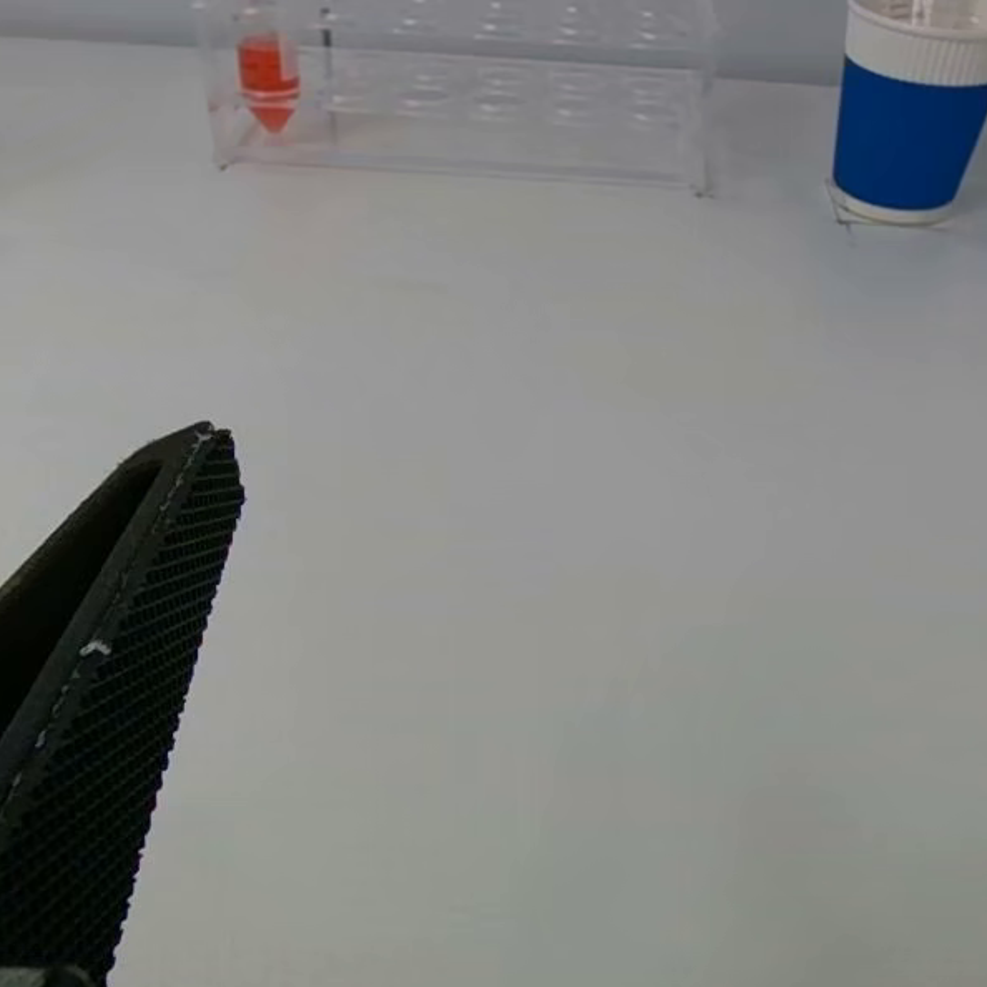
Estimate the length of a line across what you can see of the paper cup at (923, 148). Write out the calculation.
Real span ≈ 8.8 cm
Endpoints: (916, 223), (935, 27)
Span in pixels = √((935 − 916)² + (223 − 27)²) = 197 px
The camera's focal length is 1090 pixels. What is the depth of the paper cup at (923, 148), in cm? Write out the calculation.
Depth = focal length × real span ÷ span in pixels = 1090 × 8.8 ÷ 197 = 48.7 cm
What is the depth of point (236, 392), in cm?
37.0
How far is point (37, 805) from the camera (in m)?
0.077
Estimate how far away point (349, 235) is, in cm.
46.5
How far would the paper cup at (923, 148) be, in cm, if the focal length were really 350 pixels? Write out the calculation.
Depth = focal length × real span ÷ span in pixels = 350 × 8.8 ÷ 197 = 15.6 cm
